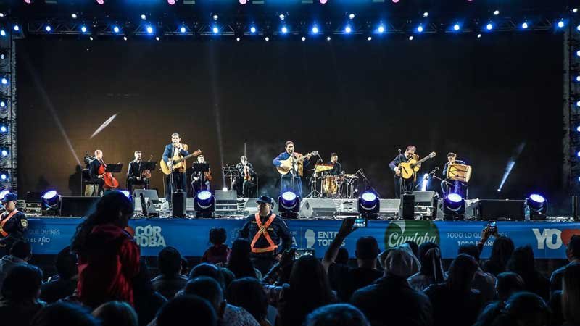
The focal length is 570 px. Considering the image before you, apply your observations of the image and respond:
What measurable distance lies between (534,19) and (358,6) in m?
5.58

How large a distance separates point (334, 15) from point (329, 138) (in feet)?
14.7

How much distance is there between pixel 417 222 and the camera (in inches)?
464

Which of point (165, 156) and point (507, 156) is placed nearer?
point (165, 156)

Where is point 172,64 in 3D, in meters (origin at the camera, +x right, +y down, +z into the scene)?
(-4.29, -3.60, 20.78)

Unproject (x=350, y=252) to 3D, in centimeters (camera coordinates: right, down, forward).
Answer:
(128, 189, 1196)

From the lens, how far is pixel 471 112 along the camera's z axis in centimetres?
2012

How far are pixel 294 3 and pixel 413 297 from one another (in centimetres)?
1548

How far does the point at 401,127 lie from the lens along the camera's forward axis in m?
20.3

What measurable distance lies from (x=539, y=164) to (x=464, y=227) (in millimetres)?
9308

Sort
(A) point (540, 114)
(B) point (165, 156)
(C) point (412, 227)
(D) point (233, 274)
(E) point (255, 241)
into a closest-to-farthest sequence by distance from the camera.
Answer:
(D) point (233, 274) < (E) point (255, 241) < (C) point (412, 227) < (B) point (165, 156) < (A) point (540, 114)

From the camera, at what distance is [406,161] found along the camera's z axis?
17.2 meters

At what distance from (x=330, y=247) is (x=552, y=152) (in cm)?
1745

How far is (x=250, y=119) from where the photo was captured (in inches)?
812

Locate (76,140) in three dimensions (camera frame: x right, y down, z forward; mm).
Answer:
(-7790, -833, 20672)

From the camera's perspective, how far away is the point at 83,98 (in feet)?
68.2

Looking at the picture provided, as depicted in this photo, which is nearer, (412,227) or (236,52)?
(412,227)

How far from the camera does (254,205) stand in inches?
615

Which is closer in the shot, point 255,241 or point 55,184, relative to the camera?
point 255,241

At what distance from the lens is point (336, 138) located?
20484mm

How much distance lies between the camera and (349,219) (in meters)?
4.66

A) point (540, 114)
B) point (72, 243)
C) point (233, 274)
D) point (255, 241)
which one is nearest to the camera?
point (72, 243)

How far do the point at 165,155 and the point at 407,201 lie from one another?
7.63m
